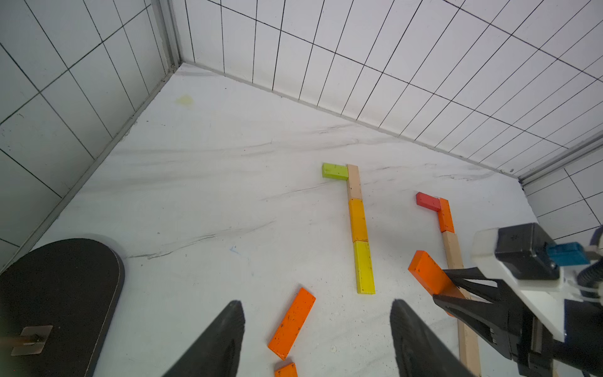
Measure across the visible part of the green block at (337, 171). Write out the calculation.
Real size ≈ 6.1 cm
Opposite edges: (322, 169), (348, 173)
Size in the image = sqrt((348 - 322)^2 + (173 - 169)^2) = 26 px
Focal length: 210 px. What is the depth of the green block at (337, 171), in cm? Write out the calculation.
Depth = focal length * real size / size in the image = 210 * 6.1 / 26 = 49.3 cm
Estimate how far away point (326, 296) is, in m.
0.36
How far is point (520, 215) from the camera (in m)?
0.64
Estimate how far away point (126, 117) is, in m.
0.45
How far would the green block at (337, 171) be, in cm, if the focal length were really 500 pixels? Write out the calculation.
Depth = focal length * real size / size in the image = 500 * 6.1 / 26 = 117.3 cm
